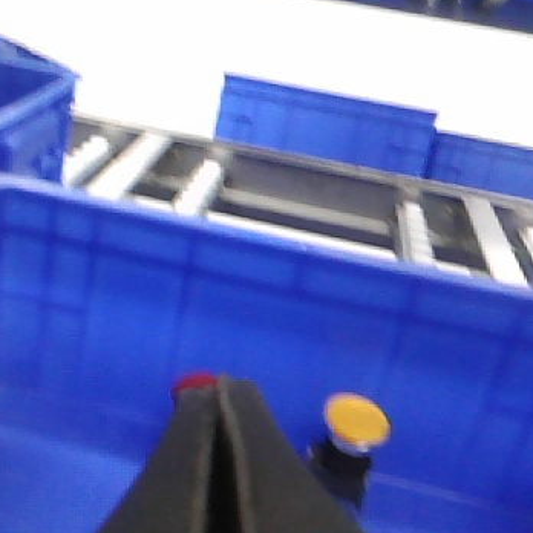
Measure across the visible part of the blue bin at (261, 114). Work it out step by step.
True span ≈ 30.8 cm
Edges: (221, 106), (430, 145)
Span in pixels = √((430 − 221)² + (145 − 106)²) = 213 px
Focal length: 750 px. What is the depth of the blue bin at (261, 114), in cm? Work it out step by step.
Distance from the camera = focal length × true span / span in pixels = 750 × 30.8 / 213 = 108.5 cm
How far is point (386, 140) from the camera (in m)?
1.081
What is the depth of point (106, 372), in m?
0.495
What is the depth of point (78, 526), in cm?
42.1
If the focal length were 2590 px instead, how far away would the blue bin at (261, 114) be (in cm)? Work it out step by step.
Distance from the camera = focal length × true span / span in pixels = 2590 × 30.8 / 213 = 374.5 cm
